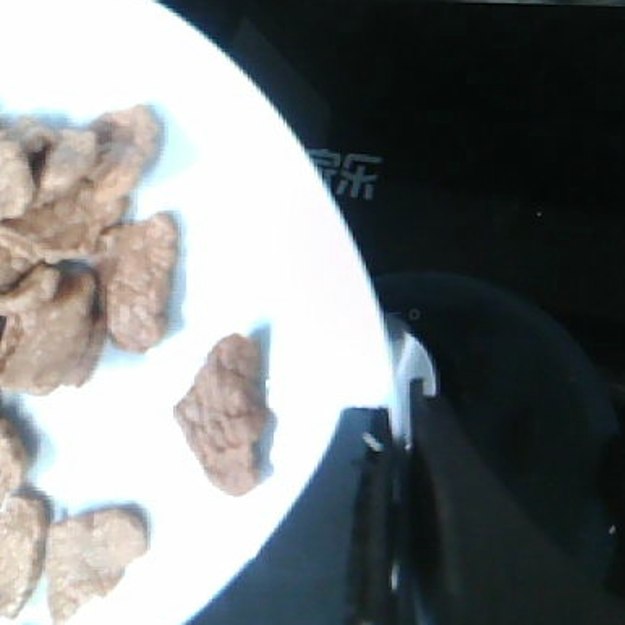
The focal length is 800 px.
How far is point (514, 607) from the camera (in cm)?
6.7
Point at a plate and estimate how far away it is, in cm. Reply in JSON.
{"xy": [62, 42], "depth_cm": 13.7}
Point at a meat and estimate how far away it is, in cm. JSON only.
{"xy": [221, 415], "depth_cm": 13.6}
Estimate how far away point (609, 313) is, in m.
0.221
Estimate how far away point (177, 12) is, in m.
0.312
